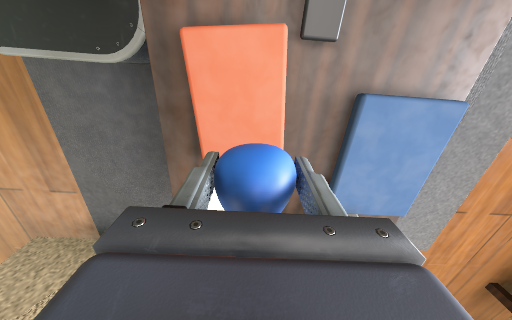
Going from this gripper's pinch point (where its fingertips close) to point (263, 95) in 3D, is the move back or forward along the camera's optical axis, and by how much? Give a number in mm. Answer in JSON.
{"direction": "forward", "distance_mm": 141}

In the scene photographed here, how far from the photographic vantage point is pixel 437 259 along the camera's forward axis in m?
1.190

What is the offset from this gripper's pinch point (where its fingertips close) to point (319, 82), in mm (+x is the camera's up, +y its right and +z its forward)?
(138, 110, 155)

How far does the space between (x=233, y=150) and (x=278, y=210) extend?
0.173ft

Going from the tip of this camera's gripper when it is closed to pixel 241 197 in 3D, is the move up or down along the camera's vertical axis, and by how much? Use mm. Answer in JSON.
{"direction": "down", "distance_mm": 20}

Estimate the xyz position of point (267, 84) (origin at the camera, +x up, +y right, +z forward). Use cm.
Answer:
(12.2, 1.9, 29.7)

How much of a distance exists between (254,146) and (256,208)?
4.4 centimetres

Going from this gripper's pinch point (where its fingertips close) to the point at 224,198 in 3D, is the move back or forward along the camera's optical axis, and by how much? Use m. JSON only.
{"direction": "back", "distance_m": 0.039}

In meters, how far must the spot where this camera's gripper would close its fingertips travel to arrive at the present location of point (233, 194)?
0.051

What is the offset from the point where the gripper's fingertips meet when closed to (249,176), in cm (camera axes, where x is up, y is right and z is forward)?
(-0.7, -0.5, -4.7)

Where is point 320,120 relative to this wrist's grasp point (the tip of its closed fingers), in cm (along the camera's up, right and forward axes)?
(7.8, 12.2, 18.5)

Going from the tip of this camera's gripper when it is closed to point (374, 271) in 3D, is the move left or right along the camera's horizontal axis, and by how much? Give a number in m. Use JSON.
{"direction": "right", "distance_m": 0.035}

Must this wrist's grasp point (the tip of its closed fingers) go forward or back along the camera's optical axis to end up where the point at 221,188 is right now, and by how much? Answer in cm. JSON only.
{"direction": "back", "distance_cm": 3.8}

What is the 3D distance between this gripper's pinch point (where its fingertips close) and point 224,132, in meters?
0.186

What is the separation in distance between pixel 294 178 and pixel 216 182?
56mm

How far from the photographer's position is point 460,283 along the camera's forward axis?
4.307 feet

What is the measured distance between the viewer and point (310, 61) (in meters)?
0.304

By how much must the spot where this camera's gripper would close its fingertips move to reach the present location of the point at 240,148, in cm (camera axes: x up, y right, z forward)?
(1.2, -1.2, -3.1)

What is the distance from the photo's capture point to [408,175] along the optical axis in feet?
1.222

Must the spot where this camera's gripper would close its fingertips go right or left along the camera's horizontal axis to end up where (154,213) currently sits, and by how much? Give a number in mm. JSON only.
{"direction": "left", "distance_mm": 40}
